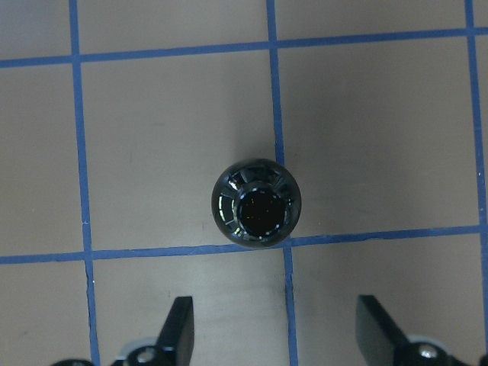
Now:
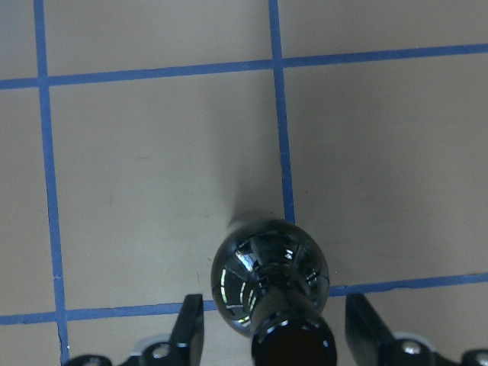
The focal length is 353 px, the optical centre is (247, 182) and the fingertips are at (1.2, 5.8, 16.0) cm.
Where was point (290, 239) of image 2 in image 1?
[274, 172]
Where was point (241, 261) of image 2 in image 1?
[233, 187]
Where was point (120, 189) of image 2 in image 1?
[139, 150]
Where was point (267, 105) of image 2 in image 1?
[263, 80]
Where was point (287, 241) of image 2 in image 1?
[271, 173]
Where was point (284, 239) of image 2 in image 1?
[269, 171]
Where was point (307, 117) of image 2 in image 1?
[297, 90]
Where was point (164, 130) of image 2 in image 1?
[176, 100]
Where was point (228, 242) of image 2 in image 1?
[223, 176]
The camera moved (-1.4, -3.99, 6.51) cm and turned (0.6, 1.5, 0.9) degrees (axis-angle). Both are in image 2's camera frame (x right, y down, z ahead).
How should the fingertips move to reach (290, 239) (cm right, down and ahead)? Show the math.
Match in image 1: (274, 172)
Lens distortion: small
With the camera's turn undone = (274, 172) rotated by (-0.6, -1.5, -0.9) degrees = (265, 175)
Disparity in y = 175 - 239 = -64 px
Pixels from centre = 175 - 182 = -7 px
Depth = (focal length * move down - pixels from centre * move ahead) / disparity = (353 * (-3.99) - (-7) * 6.51) / (-64) = (-1408.47 - (-45.57)) / (-64) = -1362.9 / (-64) = 21.3 cm
Right of the camera = (x - centre x) * depth / focal length = (290 - 247) * 21.3 / 353 = 2.6 cm
Down from the camera = (y - centre y) * depth / focal length = (239 - 182) * 21.3 / 353 = 3.4 cm
Offset = (right, down, depth) - fingertips = (2.6, 3.4, 21.3) - (1.2, 5.8, 16.0) = (1.4, -2.4, 5.3) cm
Would closing now pinch that exact spot? no
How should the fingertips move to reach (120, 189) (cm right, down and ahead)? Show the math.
Match in image 1: (139, 150)
Lens distortion: small
With the camera's turn undone = (139, 150) rotated by (-0.6, -1.5, -0.9) degrees = (128, 155)
Disparity in y = 155 - 189 = -34 px
Pixels from centre = 155 - 182 = -27 px
Depth = (focal length * move down - pixels from centre * move ahead) / disparity = (353 * (-3.99) - (-27) * 6.51) / (-34) = (-1408.47 - (-175.77)) / (-34) = -1232.7 / (-34) = 36.3 cm
Right of the camera = (x - centre x) * depth / focal length = (120 - 247) * 36.3 / 353 = -13.1 cm
Down from the camera = (y - centre y) * depth / focal length = (189 - 182) * 36.3 / 353 = 0.7 cm
Offset = (right, down, depth) - fingertips = (-13.1, 0.7, 36.3) - (1.2, 5.8, 16.0) = (-14.3, -5.1, 20.3) cm
Would closing now pinch that exact spot? no
